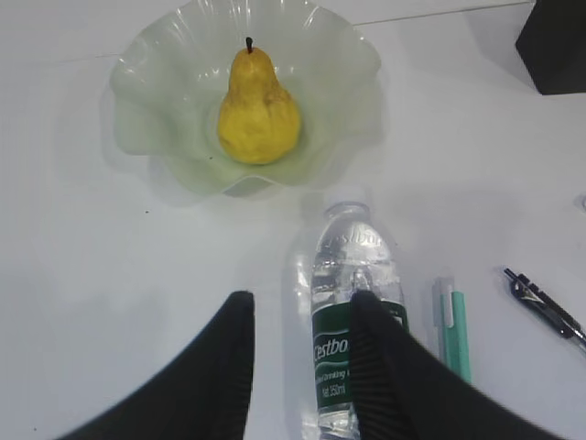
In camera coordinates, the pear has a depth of 335 mm.
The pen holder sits 398 mm from the camera.
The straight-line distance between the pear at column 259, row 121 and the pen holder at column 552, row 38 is 273 mm.
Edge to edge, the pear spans 57 mm.
